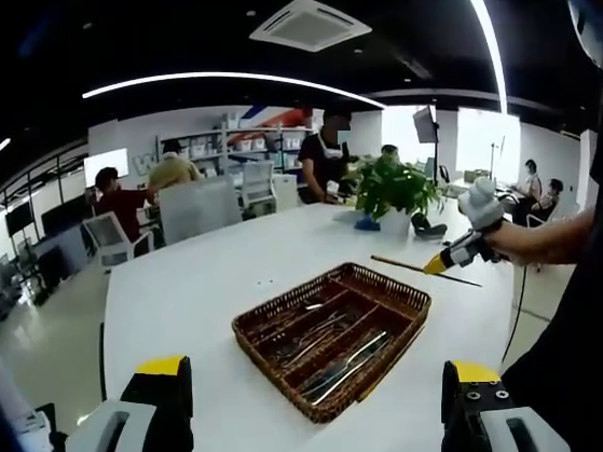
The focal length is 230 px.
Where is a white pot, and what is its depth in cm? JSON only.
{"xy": [395, 224], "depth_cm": 89.5}
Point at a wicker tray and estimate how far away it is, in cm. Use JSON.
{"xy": [378, 305], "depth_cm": 45.3}
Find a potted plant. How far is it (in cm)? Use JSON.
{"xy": [392, 190], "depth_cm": 80.0}
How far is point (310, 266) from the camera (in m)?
0.657
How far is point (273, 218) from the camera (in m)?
1.082
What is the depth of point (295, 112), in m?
4.693
